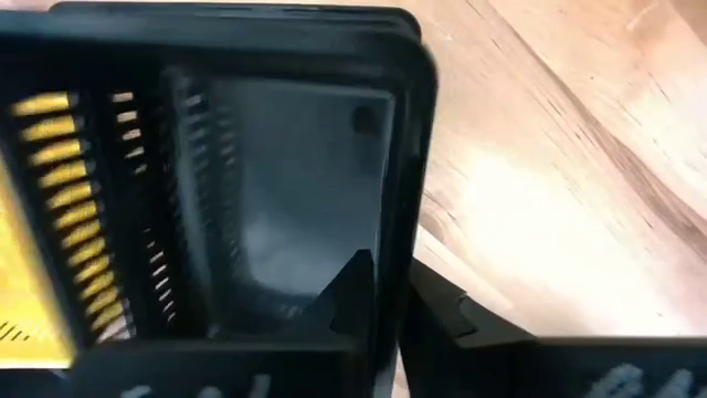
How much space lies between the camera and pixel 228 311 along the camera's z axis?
205 millimetres

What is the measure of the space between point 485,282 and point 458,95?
0.338ft

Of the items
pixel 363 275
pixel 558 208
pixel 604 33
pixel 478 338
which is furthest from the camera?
pixel 558 208

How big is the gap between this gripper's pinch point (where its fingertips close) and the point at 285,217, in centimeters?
9.0

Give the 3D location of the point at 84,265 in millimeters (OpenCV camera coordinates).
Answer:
(-100, 24, 133)

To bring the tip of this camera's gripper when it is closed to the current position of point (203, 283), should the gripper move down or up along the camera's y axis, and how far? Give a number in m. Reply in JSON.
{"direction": "down", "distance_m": 0.026}

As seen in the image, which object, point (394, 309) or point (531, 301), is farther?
point (531, 301)

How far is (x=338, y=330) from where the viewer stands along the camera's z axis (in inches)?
2.37

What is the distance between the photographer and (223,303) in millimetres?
203

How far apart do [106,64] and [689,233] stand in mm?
273

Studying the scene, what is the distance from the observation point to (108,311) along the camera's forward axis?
14.3 centimetres

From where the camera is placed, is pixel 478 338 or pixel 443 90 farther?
pixel 443 90

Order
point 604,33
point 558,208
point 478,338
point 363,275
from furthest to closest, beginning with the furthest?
point 558,208, point 604,33, point 363,275, point 478,338

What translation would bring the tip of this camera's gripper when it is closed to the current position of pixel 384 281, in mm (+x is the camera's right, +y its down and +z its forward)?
(-3, 0, -25)

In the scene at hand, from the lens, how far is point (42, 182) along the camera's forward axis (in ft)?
0.386

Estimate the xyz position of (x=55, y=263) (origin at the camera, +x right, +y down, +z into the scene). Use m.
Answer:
(-0.104, 0.022, 0.125)

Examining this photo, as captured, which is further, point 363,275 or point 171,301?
point 171,301

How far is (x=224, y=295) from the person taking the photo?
0.202 meters

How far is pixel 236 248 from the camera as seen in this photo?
0.195 metres

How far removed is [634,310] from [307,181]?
0.639 feet

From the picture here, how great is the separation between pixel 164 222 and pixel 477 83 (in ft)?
0.514

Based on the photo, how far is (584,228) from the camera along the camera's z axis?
182 mm

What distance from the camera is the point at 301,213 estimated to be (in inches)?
7.30

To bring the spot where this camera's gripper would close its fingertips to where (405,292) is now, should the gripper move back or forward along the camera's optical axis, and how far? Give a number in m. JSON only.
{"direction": "back", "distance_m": 0.025}

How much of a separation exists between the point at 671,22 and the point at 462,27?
0.084 meters

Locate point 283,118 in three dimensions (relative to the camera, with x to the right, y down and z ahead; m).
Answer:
(-0.032, -0.038, 0.167)

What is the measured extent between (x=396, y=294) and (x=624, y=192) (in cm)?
15.4
